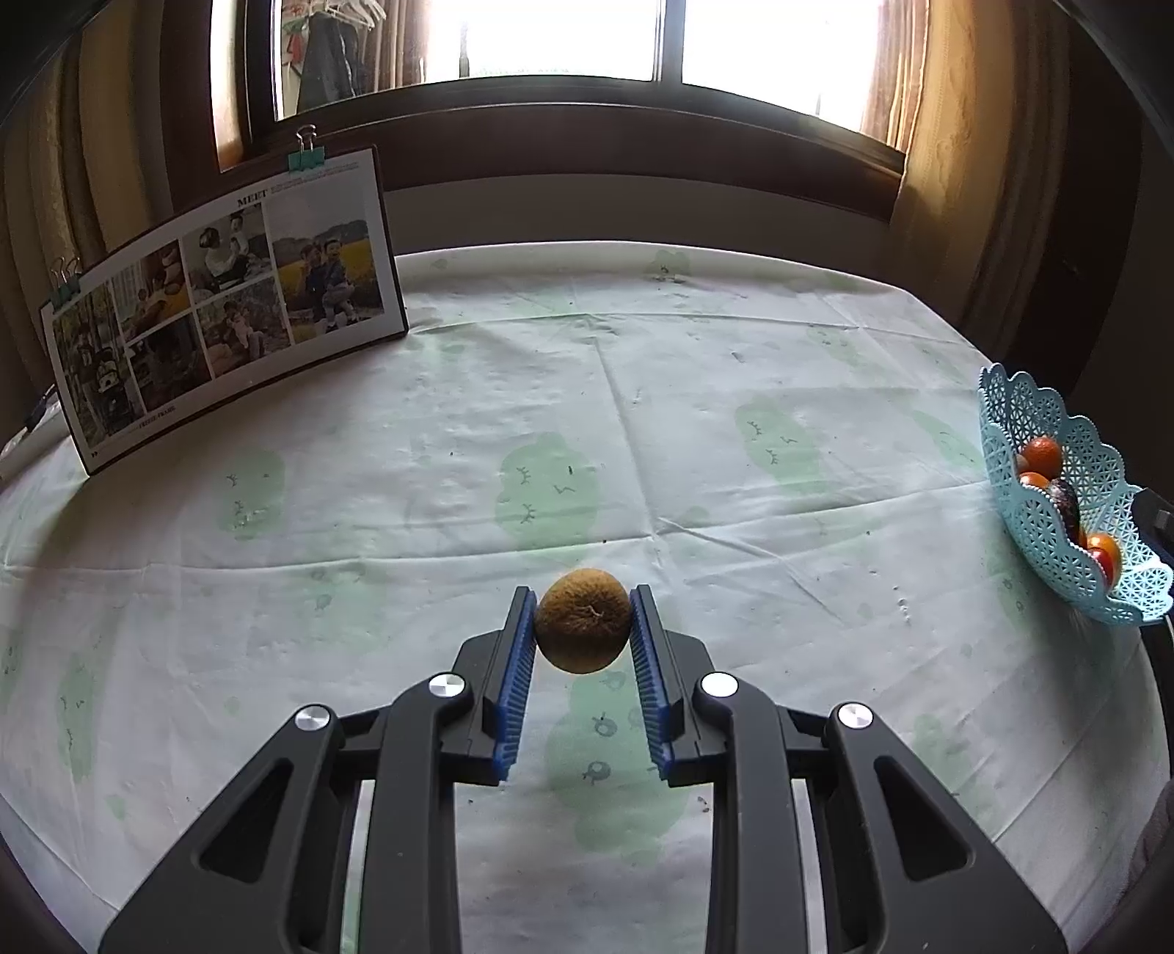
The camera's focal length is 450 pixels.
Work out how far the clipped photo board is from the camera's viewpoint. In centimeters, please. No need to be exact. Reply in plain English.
21 centimeters.

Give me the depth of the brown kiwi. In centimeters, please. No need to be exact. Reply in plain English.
11 centimeters.

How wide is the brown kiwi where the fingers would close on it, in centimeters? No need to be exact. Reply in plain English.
Around 3 centimeters, I'd say.

